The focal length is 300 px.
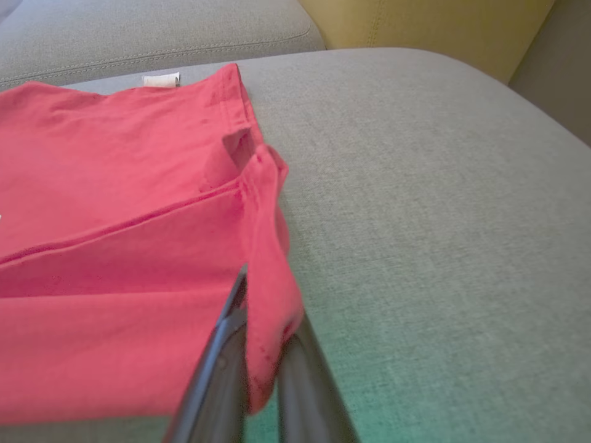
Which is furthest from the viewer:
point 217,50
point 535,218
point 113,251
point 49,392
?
point 217,50

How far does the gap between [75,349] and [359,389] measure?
111mm

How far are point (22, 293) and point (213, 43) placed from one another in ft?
1.382

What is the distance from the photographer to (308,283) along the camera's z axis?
140 millimetres

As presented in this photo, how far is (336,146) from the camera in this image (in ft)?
0.684

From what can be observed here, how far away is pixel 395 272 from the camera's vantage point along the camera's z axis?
0.149 meters

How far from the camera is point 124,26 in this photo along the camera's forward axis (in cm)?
41.8

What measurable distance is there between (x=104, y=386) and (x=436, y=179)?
20.0cm

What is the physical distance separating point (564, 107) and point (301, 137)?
52.0 cm

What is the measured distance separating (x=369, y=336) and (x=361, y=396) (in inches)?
0.94

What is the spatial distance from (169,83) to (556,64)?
573 millimetres

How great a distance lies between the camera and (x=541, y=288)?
0.501 feet

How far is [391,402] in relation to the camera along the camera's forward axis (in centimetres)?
11.4

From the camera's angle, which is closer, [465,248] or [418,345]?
[418,345]

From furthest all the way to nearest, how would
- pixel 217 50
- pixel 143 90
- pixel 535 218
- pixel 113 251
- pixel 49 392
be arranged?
1. pixel 217 50
2. pixel 143 90
3. pixel 535 218
4. pixel 113 251
5. pixel 49 392

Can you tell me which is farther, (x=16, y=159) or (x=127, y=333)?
(x=16, y=159)

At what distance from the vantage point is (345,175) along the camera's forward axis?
19.0 cm

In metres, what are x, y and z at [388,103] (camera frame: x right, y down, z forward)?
(0.072, -0.092, 0.255)

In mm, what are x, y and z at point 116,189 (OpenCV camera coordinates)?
(-101, -19, 162)

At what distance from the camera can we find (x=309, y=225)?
16.3 cm

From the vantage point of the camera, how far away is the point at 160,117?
215 mm

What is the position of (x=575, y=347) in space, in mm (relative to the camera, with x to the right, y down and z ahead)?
(121, 55, 136)

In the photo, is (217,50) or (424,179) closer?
(424,179)
